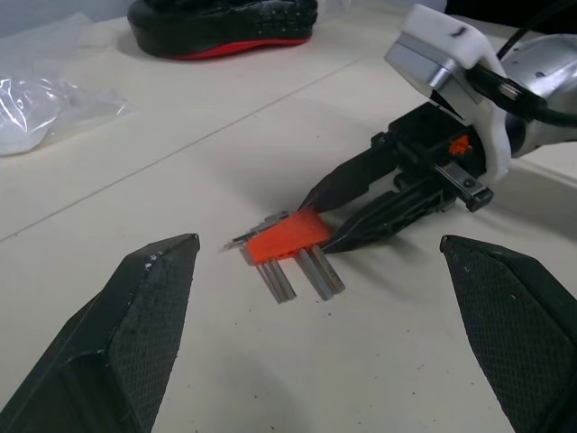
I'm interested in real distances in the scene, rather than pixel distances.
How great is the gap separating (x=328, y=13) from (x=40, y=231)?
1.729 feet

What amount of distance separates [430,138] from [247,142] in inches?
5.85

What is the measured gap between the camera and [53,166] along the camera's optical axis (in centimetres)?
26.4

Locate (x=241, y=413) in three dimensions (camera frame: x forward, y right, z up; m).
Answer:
(0.140, -0.019, -0.076)

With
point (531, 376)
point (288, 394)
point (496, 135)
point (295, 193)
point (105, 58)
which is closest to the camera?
point (531, 376)

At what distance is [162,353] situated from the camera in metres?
0.075

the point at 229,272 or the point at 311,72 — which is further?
the point at 311,72

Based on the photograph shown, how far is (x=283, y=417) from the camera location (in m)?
0.140

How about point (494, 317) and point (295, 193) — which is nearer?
point (494, 317)

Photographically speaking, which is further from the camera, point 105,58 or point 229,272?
point 105,58

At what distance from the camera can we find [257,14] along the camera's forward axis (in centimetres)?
41.7

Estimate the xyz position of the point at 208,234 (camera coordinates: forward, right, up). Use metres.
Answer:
(0.214, -0.048, -0.009)

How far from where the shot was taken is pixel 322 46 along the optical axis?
1.557 ft

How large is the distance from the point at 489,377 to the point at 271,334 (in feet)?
0.342

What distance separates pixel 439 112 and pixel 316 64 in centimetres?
26.4

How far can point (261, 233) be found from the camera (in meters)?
0.215

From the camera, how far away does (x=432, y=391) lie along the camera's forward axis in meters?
0.148

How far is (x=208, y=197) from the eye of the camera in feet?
0.784

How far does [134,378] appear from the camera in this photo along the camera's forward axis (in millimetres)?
63

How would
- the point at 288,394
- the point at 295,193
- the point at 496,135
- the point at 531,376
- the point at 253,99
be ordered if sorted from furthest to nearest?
the point at 253,99 > the point at 295,193 > the point at 496,135 > the point at 288,394 > the point at 531,376

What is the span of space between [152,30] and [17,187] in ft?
0.853

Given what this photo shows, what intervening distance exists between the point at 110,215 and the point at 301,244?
0.400ft

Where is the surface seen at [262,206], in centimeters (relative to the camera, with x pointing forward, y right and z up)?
(23.3, -1.7, 0.8)
